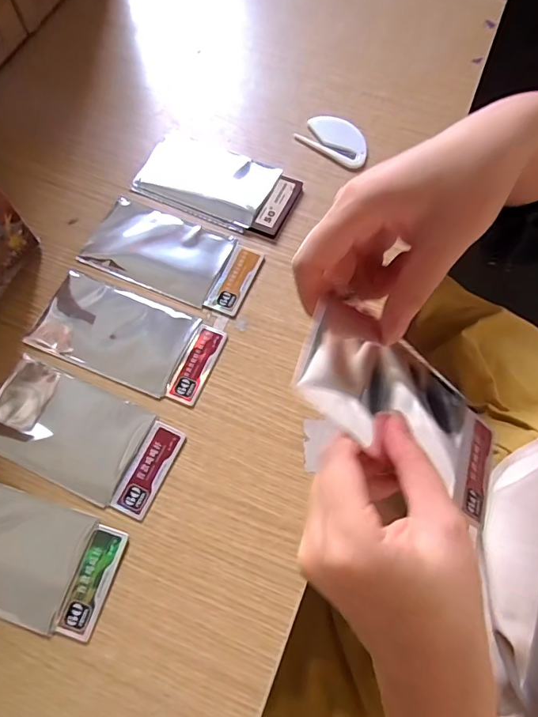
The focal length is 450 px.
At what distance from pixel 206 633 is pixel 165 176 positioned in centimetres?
38.6

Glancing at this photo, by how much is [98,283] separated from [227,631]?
27.9cm

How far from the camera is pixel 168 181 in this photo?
0.432m

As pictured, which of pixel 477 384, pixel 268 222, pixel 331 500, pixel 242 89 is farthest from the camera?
pixel 477 384

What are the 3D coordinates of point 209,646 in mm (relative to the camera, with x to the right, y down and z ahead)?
(-38, 180, 279)

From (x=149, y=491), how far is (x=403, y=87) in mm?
466

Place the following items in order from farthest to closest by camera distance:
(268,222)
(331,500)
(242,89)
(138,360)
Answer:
(242,89)
(268,222)
(138,360)
(331,500)

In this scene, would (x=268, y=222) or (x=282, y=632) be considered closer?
(x=282, y=632)

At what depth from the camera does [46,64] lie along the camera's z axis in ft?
1.556

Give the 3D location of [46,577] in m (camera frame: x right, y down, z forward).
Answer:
(-0.145, 0.142, 0.288)

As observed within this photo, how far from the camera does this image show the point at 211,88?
1.500 ft

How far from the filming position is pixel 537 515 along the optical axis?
0.341m

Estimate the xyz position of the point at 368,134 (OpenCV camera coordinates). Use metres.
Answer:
(0.097, -0.220, 0.440)

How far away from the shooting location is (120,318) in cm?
36.5

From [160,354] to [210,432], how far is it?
0.247ft

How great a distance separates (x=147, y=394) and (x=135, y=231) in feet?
0.499

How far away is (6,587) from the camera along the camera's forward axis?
0.285 m

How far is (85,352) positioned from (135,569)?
0.543ft

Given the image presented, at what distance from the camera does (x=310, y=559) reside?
0.189 meters

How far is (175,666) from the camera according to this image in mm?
274

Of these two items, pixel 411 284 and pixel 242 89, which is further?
pixel 242 89

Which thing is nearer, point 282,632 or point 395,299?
point 395,299

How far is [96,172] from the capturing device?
0.420 meters
